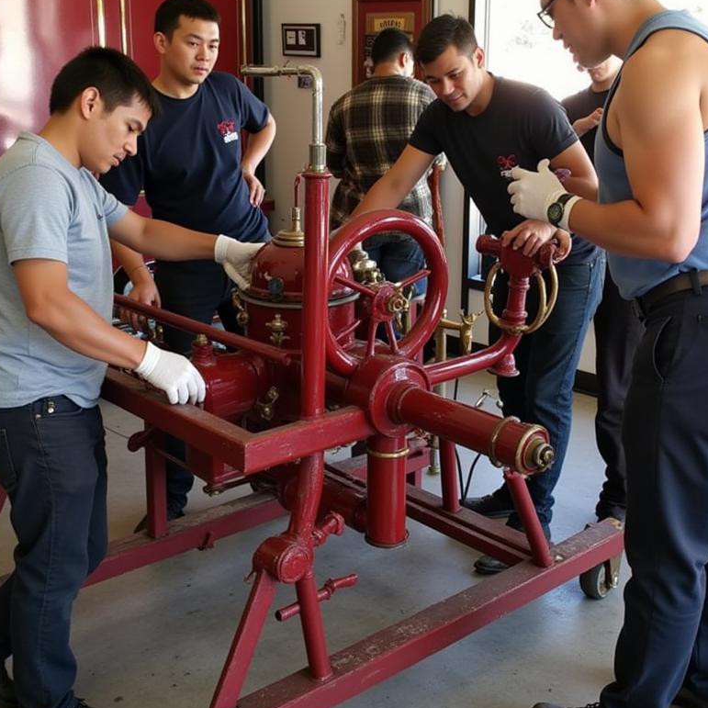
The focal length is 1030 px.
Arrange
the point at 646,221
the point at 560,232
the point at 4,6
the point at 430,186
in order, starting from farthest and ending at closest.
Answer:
the point at 4,6
the point at 430,186
the point at 560,232
the point at 646,221

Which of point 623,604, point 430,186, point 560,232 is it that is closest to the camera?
point 560,232

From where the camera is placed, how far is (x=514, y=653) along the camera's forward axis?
9.25ft

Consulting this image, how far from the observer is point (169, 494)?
11.5ft

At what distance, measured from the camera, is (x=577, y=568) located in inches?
112

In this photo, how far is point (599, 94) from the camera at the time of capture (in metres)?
3.60

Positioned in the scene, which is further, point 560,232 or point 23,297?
point 560,232

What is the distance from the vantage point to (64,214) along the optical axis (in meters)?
2.06

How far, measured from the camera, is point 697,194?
189cm

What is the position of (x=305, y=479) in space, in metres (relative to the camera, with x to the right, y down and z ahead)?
(-0.10, 0.27, 2.19)

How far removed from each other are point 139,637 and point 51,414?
939 mm

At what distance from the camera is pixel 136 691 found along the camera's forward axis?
2.64 metres

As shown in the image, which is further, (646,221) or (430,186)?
(430,186)

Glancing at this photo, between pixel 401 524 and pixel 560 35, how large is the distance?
3.67 feet

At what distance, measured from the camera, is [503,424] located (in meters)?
2.09

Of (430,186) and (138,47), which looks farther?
(138,47)

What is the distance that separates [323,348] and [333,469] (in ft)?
3.74

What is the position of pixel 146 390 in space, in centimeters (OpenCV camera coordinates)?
(-46, 8, 230)

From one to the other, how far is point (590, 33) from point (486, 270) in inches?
121

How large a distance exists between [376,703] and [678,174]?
1.51 meters

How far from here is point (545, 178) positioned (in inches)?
88.3

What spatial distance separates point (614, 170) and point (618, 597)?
1.55 metres

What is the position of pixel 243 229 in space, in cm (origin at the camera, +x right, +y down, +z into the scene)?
(-37, -42, 344)
